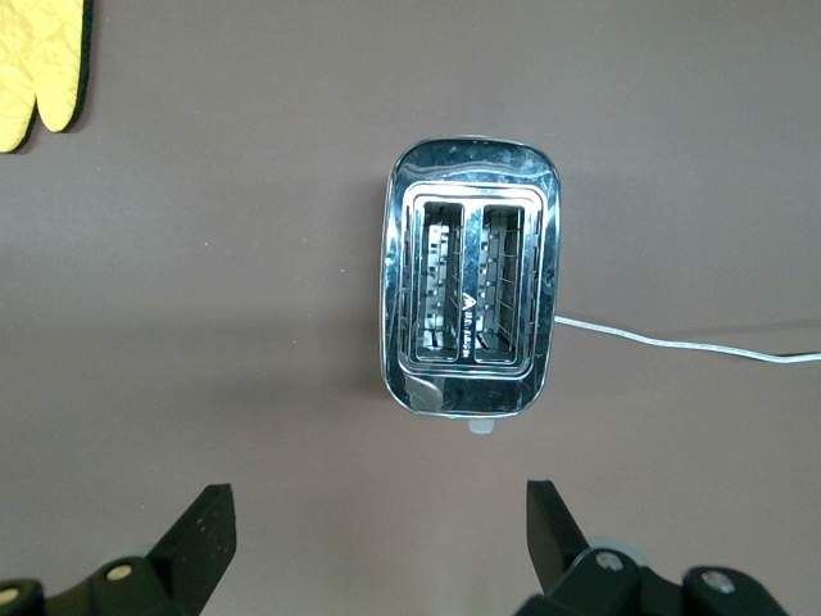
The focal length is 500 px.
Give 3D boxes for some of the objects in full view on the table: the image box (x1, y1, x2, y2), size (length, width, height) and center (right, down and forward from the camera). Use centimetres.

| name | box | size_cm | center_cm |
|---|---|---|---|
| silver toaster | [380, 136, 559, 422] | [24.0, 15.0, 18.5] | [5.3, -3.3, 52.1] |

